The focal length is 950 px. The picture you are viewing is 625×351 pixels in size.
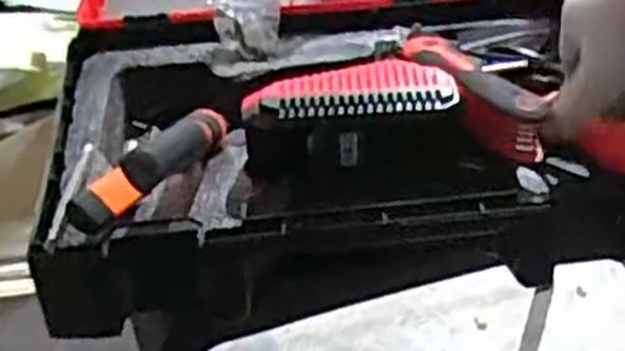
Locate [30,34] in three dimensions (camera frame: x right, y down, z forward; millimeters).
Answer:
(-351, -176, 1228)

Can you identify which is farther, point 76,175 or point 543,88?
point 543,88

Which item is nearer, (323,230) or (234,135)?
(323,230)

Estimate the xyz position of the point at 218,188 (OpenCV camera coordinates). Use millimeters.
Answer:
(-53, 7, 548)

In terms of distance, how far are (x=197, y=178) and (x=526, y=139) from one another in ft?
0.63

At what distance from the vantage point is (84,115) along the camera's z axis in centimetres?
63.5

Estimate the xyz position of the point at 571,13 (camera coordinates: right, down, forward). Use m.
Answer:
(0.137, -0.086, 0.495)

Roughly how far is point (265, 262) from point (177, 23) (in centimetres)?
25.4

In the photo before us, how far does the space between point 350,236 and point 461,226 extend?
0.196ft

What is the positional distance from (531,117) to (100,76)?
0.30 m

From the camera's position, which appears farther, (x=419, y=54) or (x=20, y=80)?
(x=20, y=80)

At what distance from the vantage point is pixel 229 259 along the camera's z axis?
0.51m

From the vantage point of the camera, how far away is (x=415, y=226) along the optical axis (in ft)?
1.66

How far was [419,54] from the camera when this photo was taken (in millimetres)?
604

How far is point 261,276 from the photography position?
20.38 inches

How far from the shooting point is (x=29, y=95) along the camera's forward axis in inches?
39.54

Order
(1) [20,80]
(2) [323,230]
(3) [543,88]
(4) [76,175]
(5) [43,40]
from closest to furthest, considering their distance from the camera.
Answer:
(2) [323,230] < (4) [76,175] < (3) [543,88] < (1) [20,80] < (5) [43,40]

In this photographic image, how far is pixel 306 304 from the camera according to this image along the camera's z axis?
553 millimetres

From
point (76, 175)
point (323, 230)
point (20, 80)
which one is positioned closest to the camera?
point (323, 230)

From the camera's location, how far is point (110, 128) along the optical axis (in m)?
0.63

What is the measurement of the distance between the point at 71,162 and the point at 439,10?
11.63 inches

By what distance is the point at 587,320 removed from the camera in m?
1.03

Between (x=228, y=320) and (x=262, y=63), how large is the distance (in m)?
0.21
